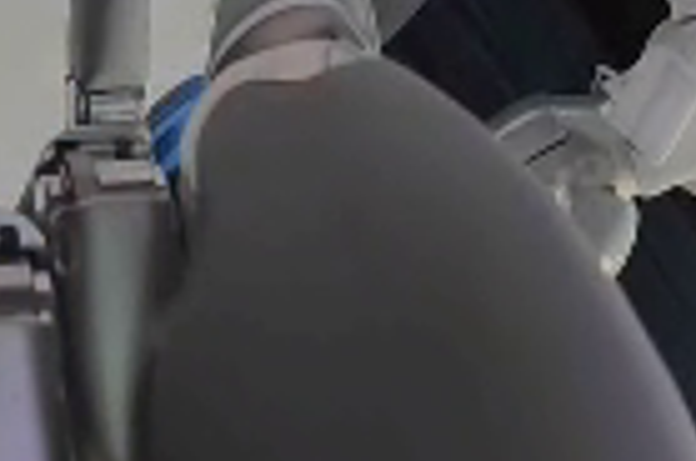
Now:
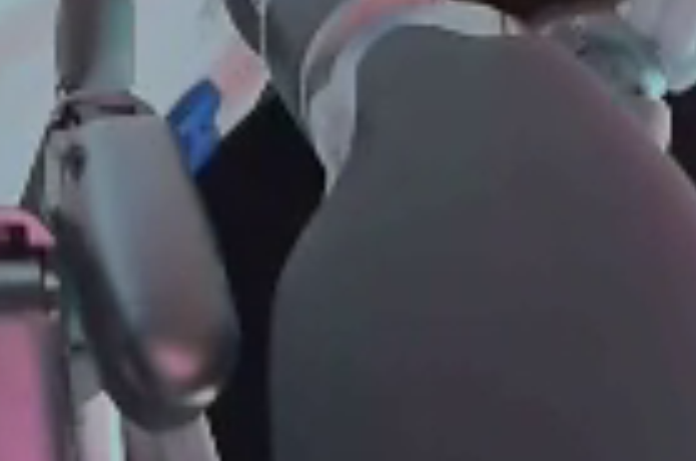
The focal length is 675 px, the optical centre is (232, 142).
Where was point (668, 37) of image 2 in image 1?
[643, 143]
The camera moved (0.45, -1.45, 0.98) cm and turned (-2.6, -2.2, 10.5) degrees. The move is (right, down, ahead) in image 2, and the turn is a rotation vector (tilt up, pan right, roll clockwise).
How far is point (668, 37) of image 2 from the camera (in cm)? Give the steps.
In image 1: (643, 143)
Lens distortion: too large to triangulate
Depth: about 32.0 cm
